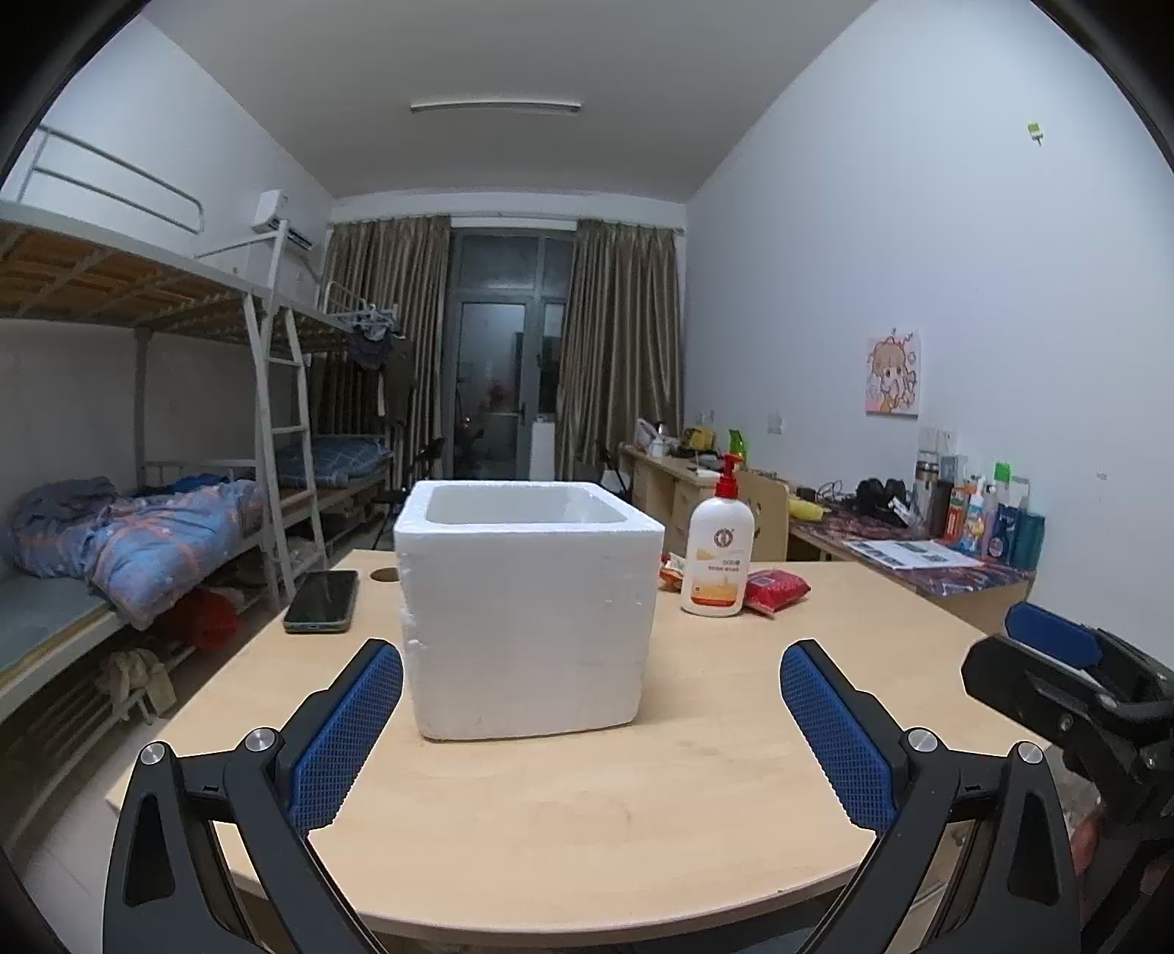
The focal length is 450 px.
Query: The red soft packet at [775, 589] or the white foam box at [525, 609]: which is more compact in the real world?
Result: the red soft packet
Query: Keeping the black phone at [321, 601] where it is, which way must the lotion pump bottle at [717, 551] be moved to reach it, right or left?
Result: left
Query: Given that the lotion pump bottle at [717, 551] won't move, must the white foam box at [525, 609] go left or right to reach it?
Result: right
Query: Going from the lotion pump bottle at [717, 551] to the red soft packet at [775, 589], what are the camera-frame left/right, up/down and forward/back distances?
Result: 0.090 metres to the right; 0.054 metres down; 0.030 metres forward
